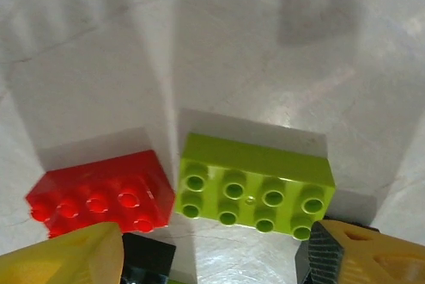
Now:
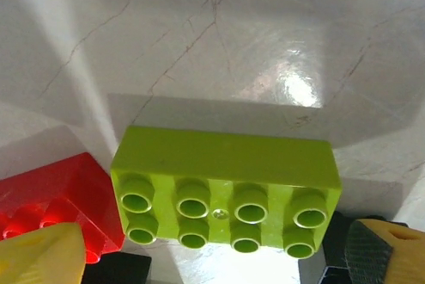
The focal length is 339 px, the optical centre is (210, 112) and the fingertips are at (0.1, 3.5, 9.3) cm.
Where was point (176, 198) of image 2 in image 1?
[223, 183]
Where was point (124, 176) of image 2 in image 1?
[188, 164]
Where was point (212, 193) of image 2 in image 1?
[248, 182]
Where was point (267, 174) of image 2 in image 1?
[286, 173]
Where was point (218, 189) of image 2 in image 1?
[252, 180]
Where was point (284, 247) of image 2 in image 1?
[291, 229]
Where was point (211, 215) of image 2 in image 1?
[243, 200]
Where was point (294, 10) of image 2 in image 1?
[314, 69]
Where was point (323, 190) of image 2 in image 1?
[322, 187]
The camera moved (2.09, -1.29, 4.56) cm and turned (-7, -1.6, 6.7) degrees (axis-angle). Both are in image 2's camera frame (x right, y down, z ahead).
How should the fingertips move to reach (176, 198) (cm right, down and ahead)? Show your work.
Match in image 1: (223, 183)
Lens distortion: small
Corrected for the turn = (223, 183) rotated by (7, 1.6, -6.7) degrees = (238, 138)
Disparity in x = 238 - 176 = 62 px
Pixels from centre = 238 - 210 = 28 px
Depth = (focal length * move right - pixels from centre * move ahead) / disparity = (339 * 2.09 - 28 * 4.56) / 62 = (708.51 - 127.68) / 62 = 580.83 / 62 = 9.4 cm
Right of the camera = (x - centre x) * depth / focal length = (176 - 210) * 9.4 / 339 = -0.9 cm
Down from the camera = (y - centre y) * depth / focal length = (198 - 112) * 9.4 / 339 = 2.4 cm
Offset = (right, down, depth) - fingertips = (-0.9, 2.4, 9.4) - (0.1, 3.5, 9.3) = (-1.0, -1.1, 0.1) cm
Would the fingertips close on that exact spot? maybe
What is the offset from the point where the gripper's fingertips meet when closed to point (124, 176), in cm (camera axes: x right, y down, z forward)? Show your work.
Match in image 1: (188, 164)
Lens distortion: small
Corrected for the turn = (188, 164) rotated by (7, 1.6, -6.7) degrees = (201, 124)
Disparity in x = 201 - 124 = 77 px
Pixels from centre = 201 - 210 = -9 px
Depth = (focal length * move right - pixels from centre * move ahead) / disparity = (339 * 2.09 - (-9) * 4.56) / 77 = (708.51 - (-41.04)) / 77 = 749.55 / 77 = 9.7 cm
Right of the camera = (x - centre x) * depth / focal length = (124 - 210) * 9.7 / 339 = -2.5 cm
Down from the camera = (y - centre y) * depth / focal length = (176 - 112) * 9.7 / 339 = 1.8 cm
Offset = (right, down, depth) - fingertips = (-2.5, 1.8, 9.7) - (0.1, 3.5, 9.3) = (-2.6, -1.7, 0.4) cm
Would the fingertips close on that exact spot? maybe
